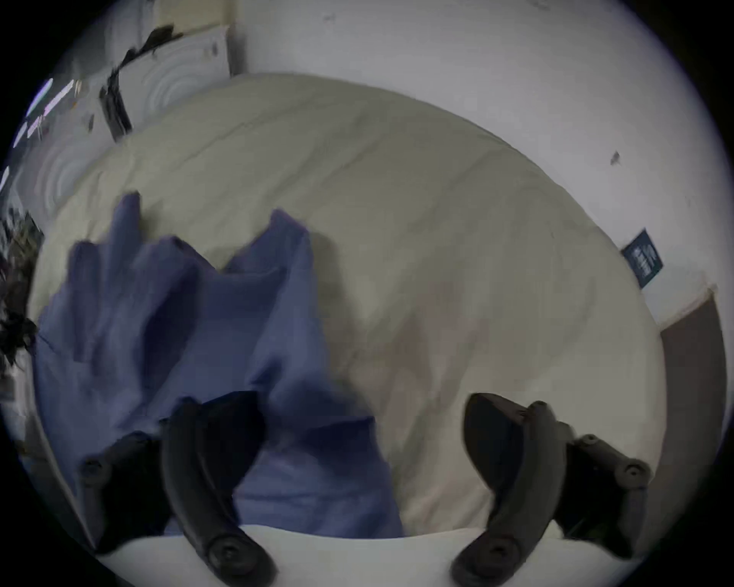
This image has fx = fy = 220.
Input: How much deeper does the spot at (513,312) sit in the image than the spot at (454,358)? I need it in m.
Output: The spot at (513,312) is 0.023 metres farther back.
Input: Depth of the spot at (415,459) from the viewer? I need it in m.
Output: The spot at (415,459) sits about 0.103 metres away.
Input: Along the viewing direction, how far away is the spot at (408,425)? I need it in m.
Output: I'd estimate 0.113 metres.
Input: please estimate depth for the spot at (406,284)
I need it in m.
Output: I'd say 0.153 metres.
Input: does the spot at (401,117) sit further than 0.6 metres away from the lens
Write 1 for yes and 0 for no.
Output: 0
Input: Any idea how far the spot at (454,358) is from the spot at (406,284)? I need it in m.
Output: Close to 0.061 metres.
